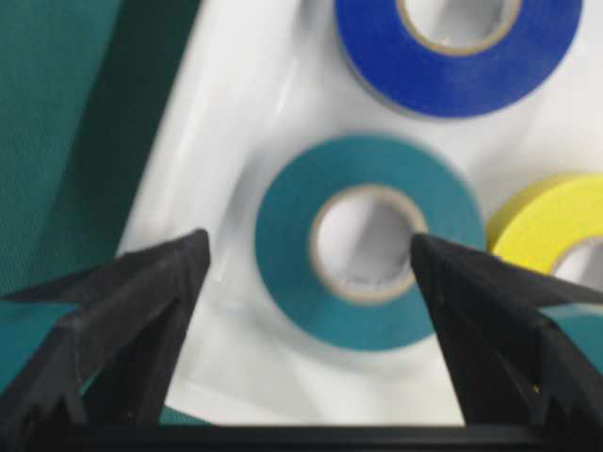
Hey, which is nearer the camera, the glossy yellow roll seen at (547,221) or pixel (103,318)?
Pixel (103,318).
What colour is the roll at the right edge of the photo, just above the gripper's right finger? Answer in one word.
Yellow
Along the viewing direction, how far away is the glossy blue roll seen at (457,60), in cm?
17.9 centimetres.
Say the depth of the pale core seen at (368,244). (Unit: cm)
20.4 centimetres.
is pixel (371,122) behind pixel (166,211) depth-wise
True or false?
True.
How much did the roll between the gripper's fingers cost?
The photo can't show what the roll cost.
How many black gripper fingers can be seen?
Two black gripper fingers can be seen.
